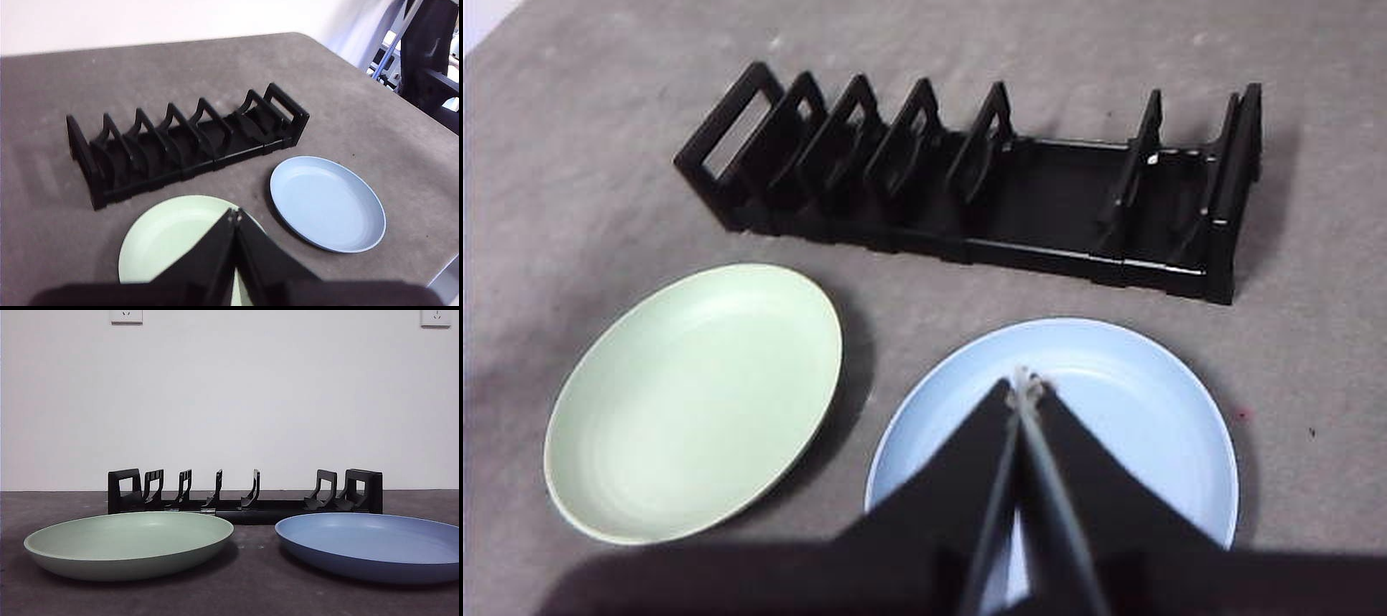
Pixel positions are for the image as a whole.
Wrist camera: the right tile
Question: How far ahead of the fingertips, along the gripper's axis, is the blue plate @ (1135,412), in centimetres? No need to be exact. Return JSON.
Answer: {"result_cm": 27}

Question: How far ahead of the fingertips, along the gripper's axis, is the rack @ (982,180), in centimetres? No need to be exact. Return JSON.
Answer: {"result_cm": 43}

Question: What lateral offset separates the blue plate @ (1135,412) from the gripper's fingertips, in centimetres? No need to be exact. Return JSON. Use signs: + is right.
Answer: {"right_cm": 6}

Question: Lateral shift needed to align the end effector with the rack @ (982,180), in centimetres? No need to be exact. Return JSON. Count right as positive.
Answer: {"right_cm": -3}

